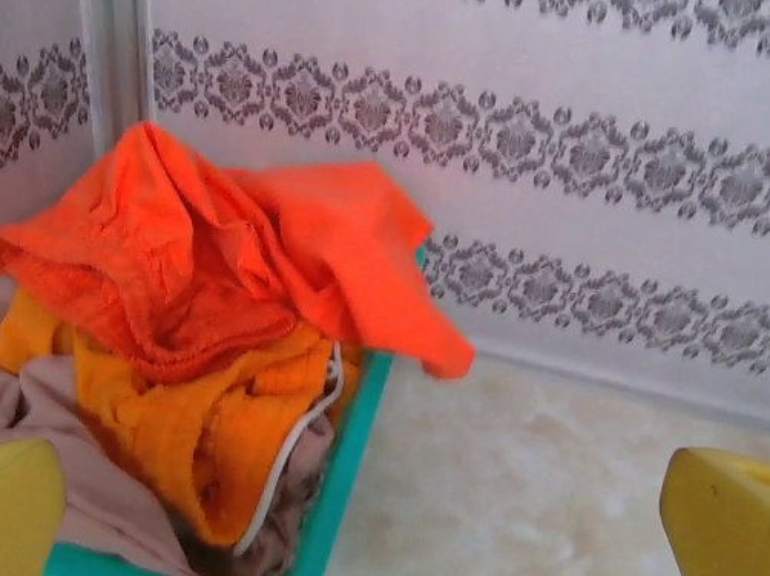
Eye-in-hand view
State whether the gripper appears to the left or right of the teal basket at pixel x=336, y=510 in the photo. right
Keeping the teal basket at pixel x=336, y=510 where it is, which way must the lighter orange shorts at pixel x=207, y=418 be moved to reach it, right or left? right
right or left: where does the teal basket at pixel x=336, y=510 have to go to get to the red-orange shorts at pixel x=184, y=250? left
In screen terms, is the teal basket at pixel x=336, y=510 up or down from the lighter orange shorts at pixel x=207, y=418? down
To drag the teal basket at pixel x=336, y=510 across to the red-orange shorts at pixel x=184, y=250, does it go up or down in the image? up
